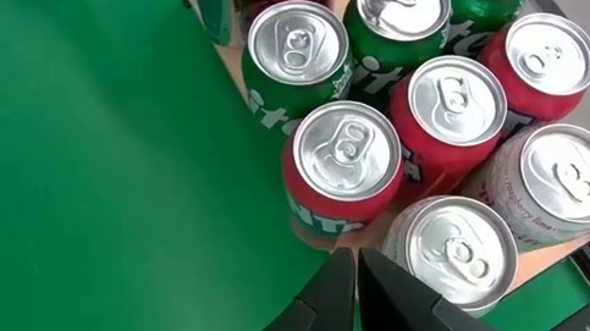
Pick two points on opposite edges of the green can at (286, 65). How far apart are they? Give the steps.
True size ≈ 6.4 cm
Endpoints: (247, 90), (344, 29)
Apparent size = sqrt((344 - 247)^2 + (90 - 29)^2) = 115 px
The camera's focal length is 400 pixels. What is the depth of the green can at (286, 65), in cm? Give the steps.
Distance from the camera = focal length * true size / apparent size = 400 * 6.4 / 115 = 22.3 cm
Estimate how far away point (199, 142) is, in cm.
37.0
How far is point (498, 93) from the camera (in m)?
0.214
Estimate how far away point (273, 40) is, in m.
0.213
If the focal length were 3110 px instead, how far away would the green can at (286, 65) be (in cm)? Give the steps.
Distance from the camera = focal length * true size / apparent size = 3110 * 6.4 / 115 = 173.1 cm
